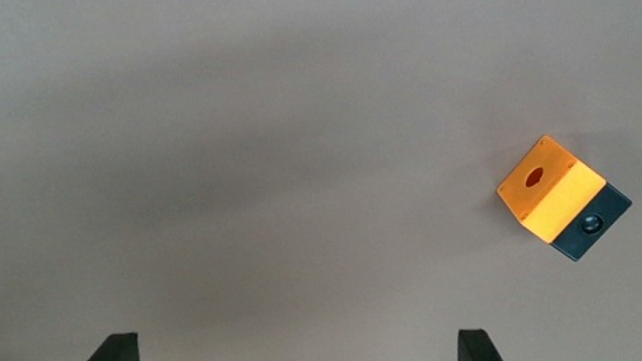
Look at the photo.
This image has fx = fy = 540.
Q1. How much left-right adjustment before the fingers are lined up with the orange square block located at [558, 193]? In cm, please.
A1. Best guess: 20.0 cm right.

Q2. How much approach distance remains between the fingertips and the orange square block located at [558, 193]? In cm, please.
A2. 28.5 cm or so.

